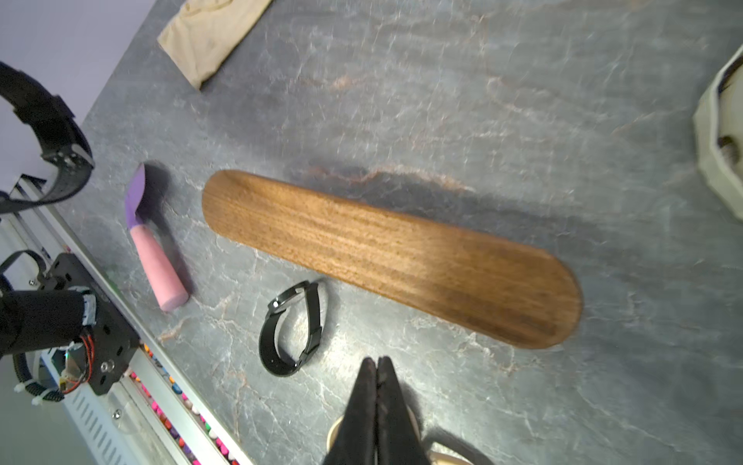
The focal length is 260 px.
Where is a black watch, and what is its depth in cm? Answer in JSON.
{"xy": [282, 369], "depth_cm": 23.6}
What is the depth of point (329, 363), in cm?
23.6
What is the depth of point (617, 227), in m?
0.196
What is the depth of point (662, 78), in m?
0.206
